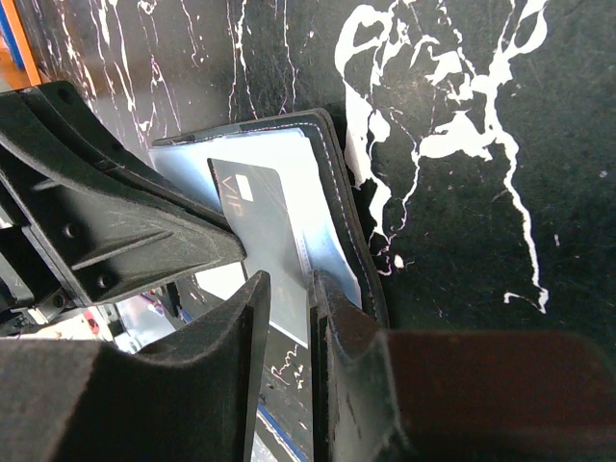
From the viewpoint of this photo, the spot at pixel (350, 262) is 0.130 metres away.
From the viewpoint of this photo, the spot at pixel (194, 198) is 0.188 metres away.
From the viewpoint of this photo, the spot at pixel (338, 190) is 0.119 metres away.
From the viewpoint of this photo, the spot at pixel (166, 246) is 0.181 metres away.
